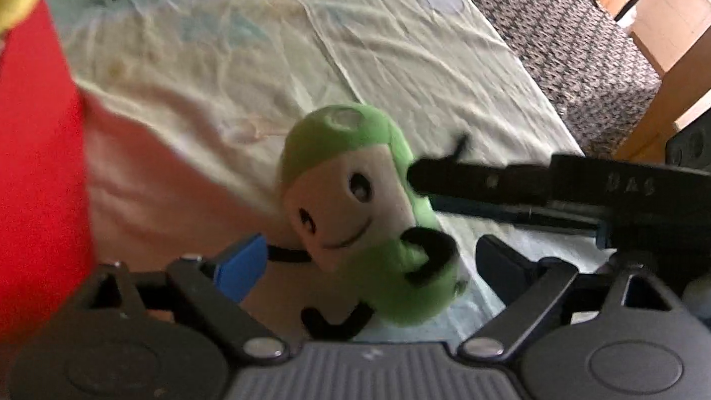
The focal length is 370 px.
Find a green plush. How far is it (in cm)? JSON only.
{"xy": [353, 209], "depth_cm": 16.2}
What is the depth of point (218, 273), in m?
0.098
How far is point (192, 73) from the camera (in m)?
0.261
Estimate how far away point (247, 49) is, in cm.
28.9
